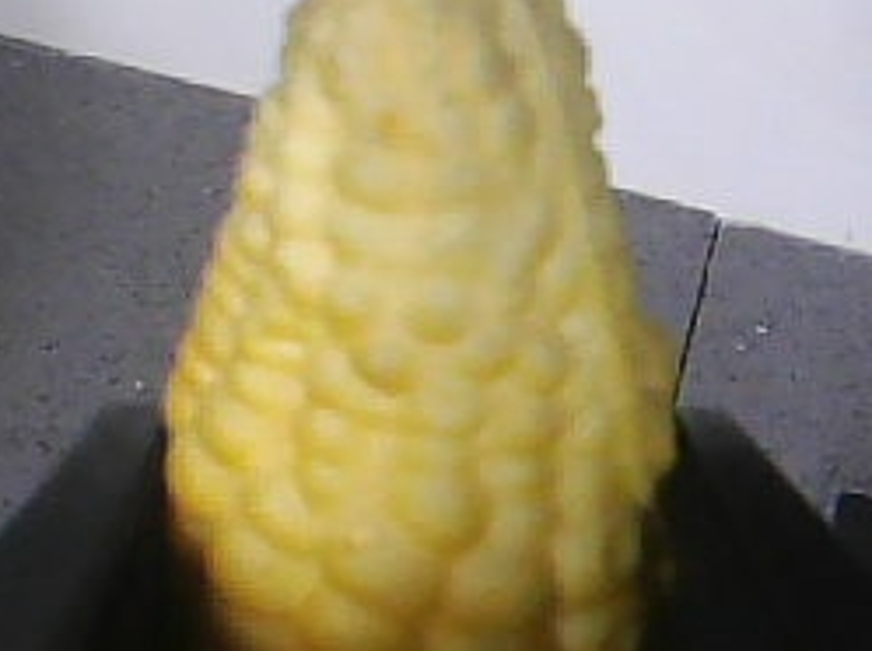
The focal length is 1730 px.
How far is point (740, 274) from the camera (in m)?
0.654
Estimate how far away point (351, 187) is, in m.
0.097
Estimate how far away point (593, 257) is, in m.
0.101
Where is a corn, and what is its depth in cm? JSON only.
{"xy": [418, 393], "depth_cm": 9.7}
